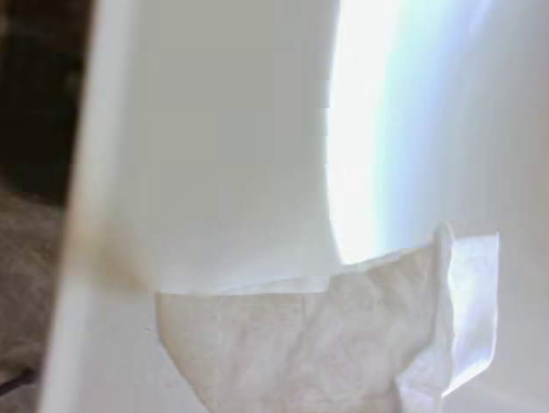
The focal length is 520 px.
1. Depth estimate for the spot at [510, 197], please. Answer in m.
0.325 m
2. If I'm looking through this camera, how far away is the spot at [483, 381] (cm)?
31.8 cm
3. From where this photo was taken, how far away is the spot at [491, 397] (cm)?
31.7 cm
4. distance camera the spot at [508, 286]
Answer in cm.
32.6 cm
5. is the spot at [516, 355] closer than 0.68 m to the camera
yes
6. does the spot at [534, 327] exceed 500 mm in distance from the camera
no
